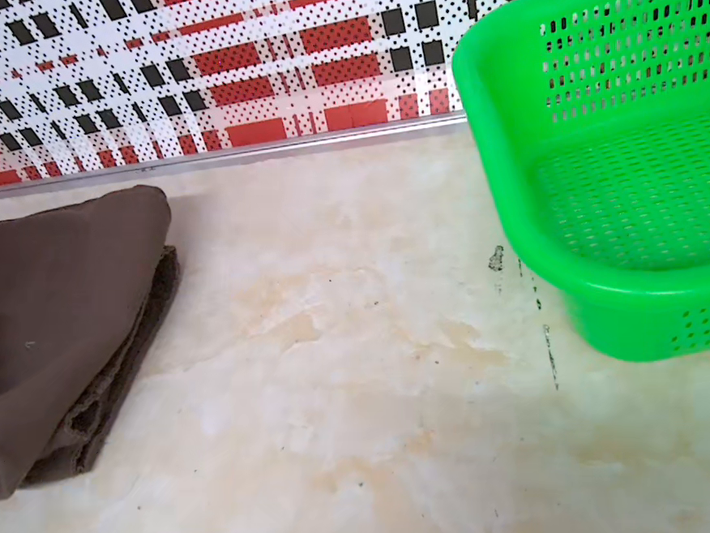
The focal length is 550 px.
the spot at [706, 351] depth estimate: 284 mm.
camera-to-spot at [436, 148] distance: 487 mm.
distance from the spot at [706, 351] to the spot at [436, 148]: 270 mm.
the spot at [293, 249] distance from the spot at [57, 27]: 333 mm.
